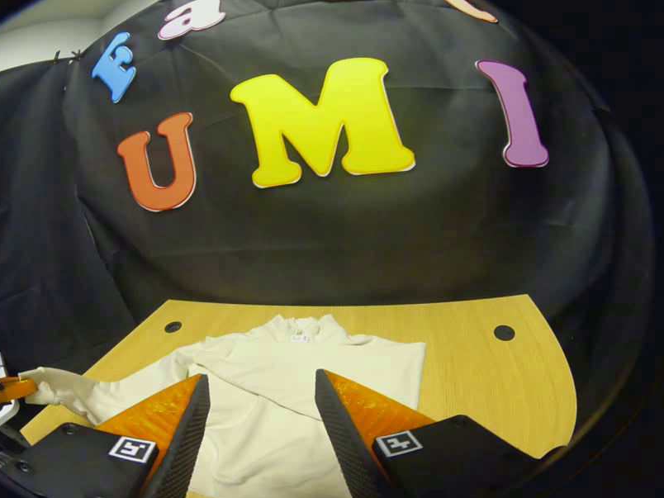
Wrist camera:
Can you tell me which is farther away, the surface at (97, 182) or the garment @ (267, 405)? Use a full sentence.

Of the two, the surface at (97, 182) and the garment @ (267, 405), the farther is the surface at (97, 182).

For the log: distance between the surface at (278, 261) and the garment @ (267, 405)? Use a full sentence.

The surface at (278, 261) and the garment @ (267, 405) sit about 400 millimeters from each other.

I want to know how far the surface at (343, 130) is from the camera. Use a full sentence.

The camera sees the surface at (343, 130) at a depth of 508 millimeters.

